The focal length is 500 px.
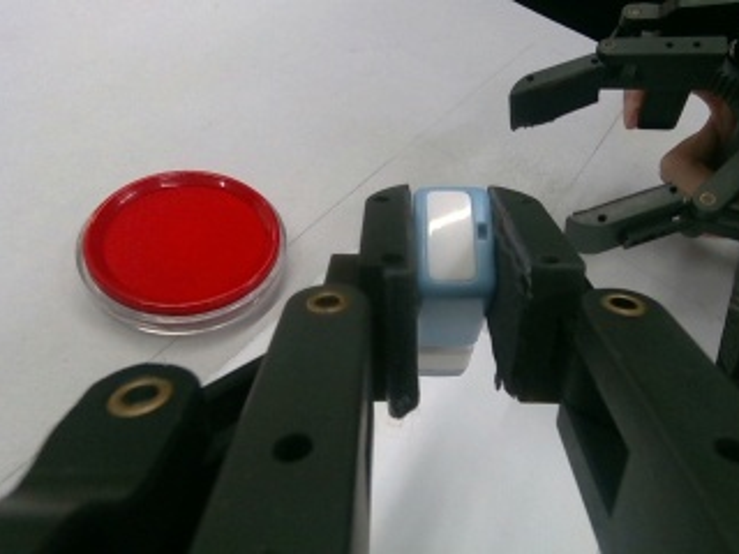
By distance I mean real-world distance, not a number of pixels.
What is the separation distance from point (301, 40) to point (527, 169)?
6.96 inches

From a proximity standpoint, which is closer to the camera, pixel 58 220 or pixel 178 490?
pixel 178 490

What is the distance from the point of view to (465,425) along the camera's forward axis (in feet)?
0.64

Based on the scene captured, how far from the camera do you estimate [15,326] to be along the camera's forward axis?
0.640ft

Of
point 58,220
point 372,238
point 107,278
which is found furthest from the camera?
point 58,220

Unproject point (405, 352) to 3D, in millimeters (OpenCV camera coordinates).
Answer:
(7, 13, 89)

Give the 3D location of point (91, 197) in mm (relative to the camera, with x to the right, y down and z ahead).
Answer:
(-124, -36, 236)

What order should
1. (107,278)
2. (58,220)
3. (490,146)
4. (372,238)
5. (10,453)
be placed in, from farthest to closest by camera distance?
(490,146) → (58,220) → (107,278) → (10,453) → (372,238)

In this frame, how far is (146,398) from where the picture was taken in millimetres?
65

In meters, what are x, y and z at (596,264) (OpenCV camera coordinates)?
(0.123, -0.007, 0.261)

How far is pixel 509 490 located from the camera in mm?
183

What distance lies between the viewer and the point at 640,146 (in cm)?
33.8

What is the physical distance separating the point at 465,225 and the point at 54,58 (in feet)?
0.94

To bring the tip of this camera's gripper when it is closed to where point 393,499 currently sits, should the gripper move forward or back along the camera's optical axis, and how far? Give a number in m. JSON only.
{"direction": "forward", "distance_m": 0.069}

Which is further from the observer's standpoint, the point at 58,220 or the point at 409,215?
the point at 58,220

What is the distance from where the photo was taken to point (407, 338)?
0.287 feet

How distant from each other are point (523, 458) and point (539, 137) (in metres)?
0.22

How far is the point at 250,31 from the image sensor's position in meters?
0.34

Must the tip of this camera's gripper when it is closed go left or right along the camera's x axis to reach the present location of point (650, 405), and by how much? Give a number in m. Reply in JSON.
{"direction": "right", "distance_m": 0.018}

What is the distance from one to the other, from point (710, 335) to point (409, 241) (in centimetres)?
22.8

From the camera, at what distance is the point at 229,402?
0.08m

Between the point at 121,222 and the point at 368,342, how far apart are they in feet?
0.58

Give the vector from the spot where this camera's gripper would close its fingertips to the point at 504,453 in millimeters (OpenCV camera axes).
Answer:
(39, 74, 85)

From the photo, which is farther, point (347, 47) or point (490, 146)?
point (347, 47)

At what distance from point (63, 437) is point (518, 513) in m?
0.17

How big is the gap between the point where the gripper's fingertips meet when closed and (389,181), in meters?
0.17

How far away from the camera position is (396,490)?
178mm
